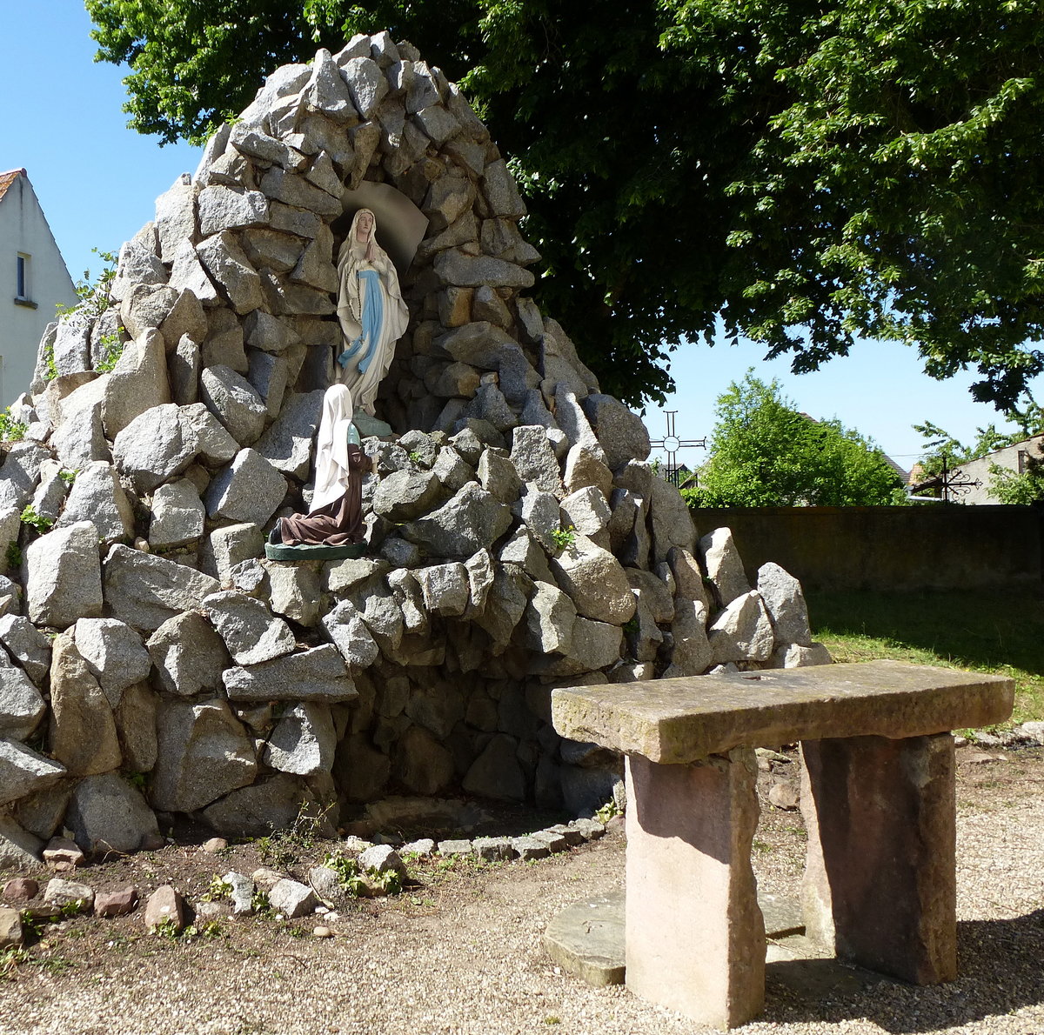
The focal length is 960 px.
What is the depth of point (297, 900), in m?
5.527
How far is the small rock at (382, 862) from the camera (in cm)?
605.5
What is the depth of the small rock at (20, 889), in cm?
548.8
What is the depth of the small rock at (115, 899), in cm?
537.9
